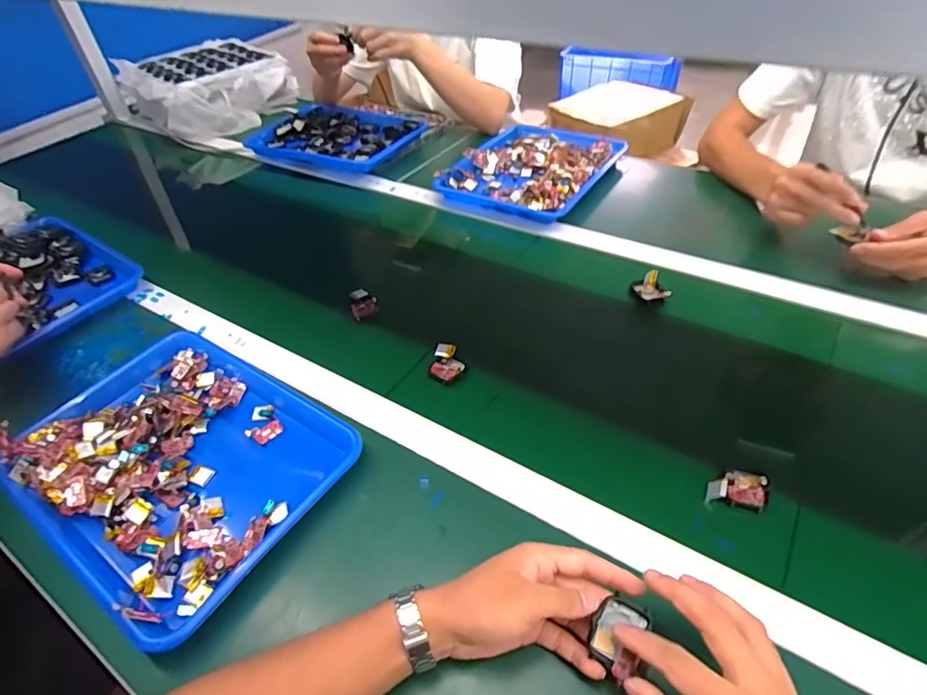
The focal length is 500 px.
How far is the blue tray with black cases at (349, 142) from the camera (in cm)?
108.5
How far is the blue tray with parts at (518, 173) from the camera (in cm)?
92.0
